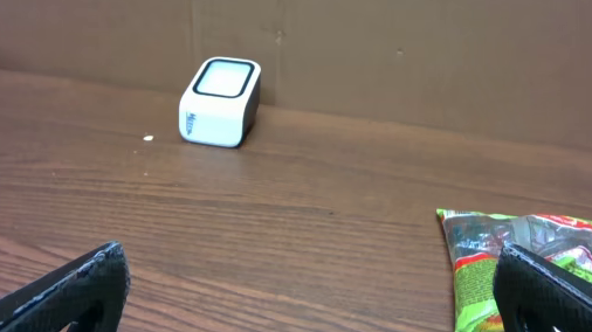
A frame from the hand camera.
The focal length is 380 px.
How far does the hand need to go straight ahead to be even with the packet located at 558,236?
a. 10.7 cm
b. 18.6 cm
b
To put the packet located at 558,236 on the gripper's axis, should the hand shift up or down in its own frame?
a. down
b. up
a
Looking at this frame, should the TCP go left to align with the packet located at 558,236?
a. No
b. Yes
a
